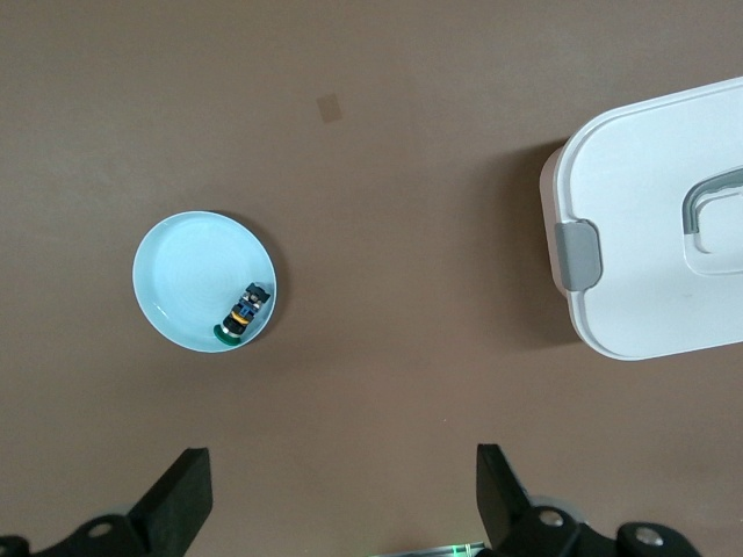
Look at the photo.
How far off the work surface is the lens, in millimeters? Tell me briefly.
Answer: The camera is 564 mm above the work surface.
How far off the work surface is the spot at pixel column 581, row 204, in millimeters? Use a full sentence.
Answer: Measured up from the work surface, the spot at pixel column 581, row 204 is at 152 mm.
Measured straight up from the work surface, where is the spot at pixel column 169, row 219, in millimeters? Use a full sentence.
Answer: Measured up from the work surface, the spot at pixel column 169, row 219 is at 15 mm.
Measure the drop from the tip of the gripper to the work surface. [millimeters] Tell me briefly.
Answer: The fingertips are 419 mm off the work surface.
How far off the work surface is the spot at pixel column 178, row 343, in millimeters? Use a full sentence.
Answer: Measured up from the work surface, the spot at pixel column 178, row 343 is at 17 mm.
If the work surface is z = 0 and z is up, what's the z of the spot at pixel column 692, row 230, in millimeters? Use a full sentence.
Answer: Relative to the work surface, the height of the spot at pixel column 692, row 230 is 154 mm.
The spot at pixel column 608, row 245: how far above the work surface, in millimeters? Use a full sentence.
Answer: The spot at pixel column 608, row 245 is 153 mm above the work surface.
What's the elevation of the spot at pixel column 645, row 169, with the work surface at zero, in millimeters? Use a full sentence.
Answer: Relative to the work surface, the height of the spot at pixel column 645, row 169 is 153 mm.
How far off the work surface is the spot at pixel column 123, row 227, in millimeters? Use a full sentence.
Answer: Relative to the work surface, the height of the spot at pixel column 123, row 227 is 0 mm.
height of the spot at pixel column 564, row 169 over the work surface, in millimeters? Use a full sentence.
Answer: Relative to the work surface, the height of the spot at pixel column 564, row 169 is 149 mm.
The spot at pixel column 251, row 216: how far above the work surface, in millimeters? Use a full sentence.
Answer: Measured up from the work surface, the spot at pixel column 251, row 216 is at 0 mm.
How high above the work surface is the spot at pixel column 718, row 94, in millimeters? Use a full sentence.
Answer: Relative to the work surface, the height of the spot at pixel column 718, row 94 is 150 mm.
